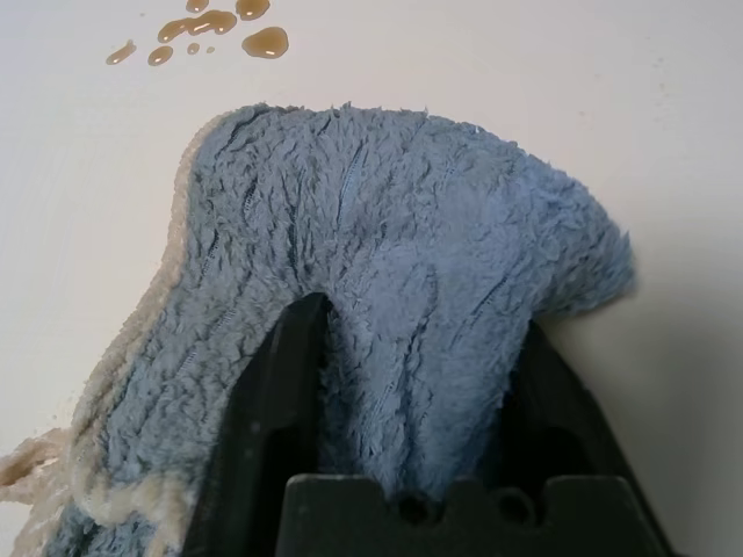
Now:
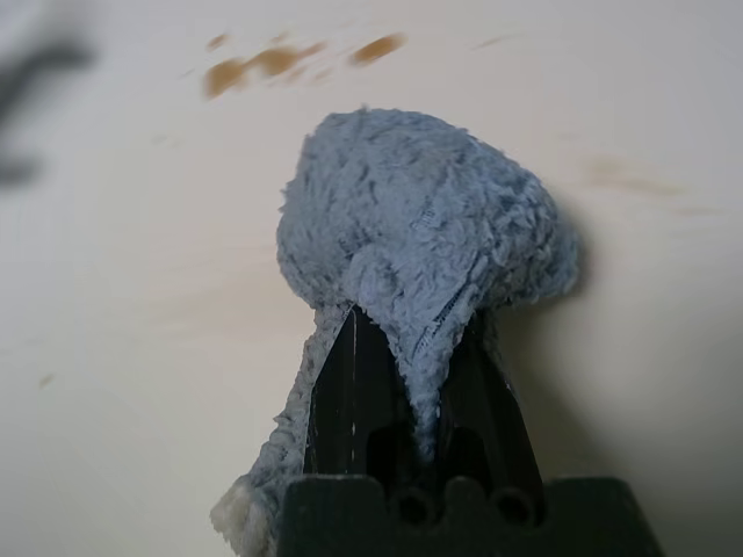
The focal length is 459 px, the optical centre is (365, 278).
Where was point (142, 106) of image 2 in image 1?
out of view
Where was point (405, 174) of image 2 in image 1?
moved
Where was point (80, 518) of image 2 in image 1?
out of view
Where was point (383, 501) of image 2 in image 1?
on the gripper
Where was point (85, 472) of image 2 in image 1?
out of view
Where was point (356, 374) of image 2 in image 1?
on the gripper
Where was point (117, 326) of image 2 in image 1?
out of view
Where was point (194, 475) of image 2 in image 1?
out of view
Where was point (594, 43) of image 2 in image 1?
out of view
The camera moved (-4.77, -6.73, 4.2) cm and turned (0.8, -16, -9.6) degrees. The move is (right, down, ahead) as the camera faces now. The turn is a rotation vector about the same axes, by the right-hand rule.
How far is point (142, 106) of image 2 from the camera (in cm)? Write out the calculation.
In image 1: out of view, so can't triangulate
Depth by eye ≈ 24.7 cm
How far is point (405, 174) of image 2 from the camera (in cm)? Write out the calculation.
In image 1: it moved, so can't triangulate
Depth by eye ≈ 9.8 cm
